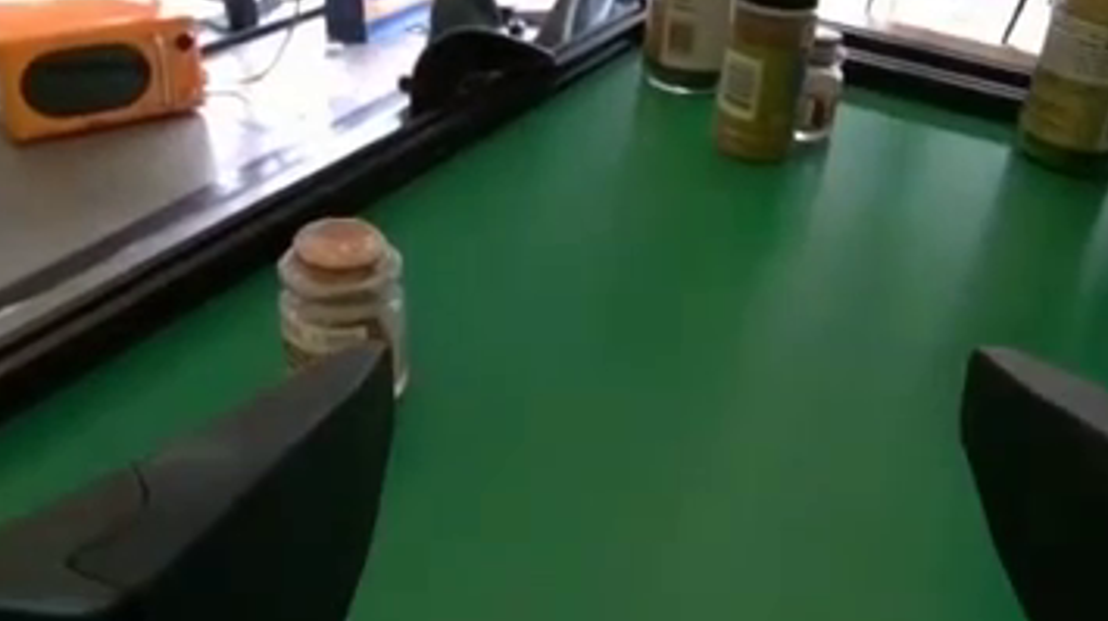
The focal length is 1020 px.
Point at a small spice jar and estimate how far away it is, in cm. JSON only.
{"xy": [341, 301], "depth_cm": 32.0}
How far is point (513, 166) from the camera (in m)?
0.515
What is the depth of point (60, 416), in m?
0.330
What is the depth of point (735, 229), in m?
0.478
